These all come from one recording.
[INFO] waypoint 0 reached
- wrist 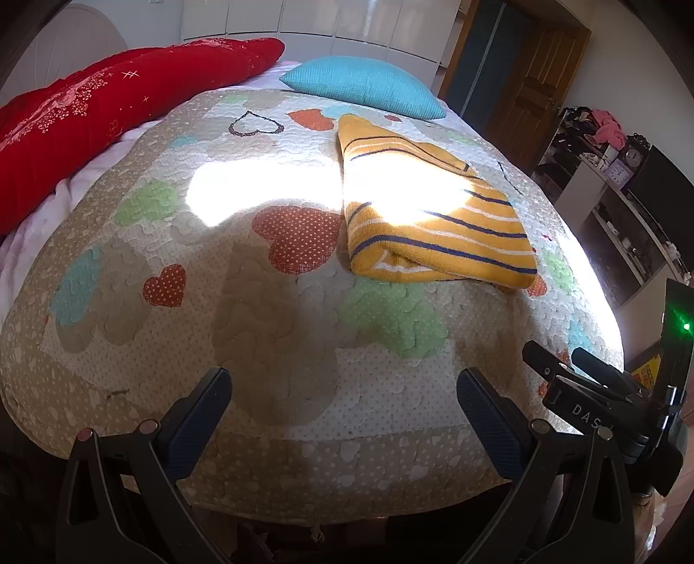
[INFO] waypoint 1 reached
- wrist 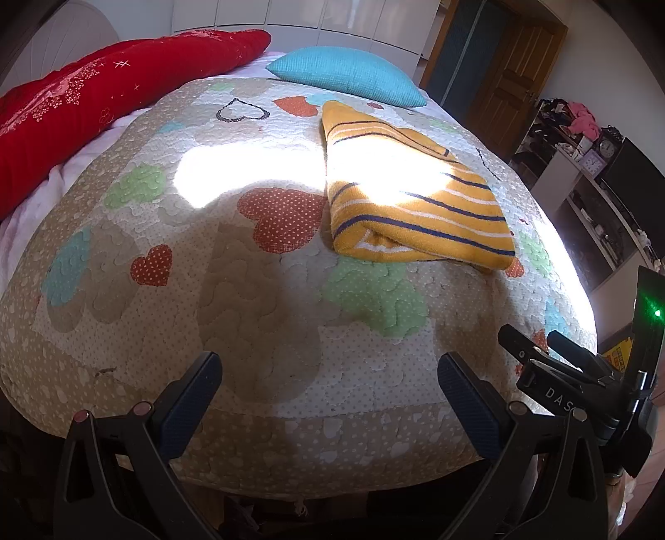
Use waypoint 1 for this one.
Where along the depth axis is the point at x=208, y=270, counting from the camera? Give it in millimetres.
183 mm.
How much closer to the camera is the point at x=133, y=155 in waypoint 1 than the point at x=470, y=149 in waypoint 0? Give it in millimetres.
261 mm.
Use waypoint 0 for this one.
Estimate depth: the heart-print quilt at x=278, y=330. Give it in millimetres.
180 mm.
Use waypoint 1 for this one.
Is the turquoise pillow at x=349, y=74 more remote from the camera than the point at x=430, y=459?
Yes.
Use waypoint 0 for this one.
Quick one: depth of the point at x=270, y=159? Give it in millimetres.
328 mm.
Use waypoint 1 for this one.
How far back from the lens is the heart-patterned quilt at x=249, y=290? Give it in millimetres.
181 mm.
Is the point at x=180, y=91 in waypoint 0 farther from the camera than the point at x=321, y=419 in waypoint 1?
Yes.
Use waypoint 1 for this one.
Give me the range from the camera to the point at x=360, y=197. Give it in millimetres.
196 mm.
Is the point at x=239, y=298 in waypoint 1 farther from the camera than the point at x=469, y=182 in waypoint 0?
No.
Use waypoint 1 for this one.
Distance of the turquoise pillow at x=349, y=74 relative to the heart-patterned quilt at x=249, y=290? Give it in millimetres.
631 mm.
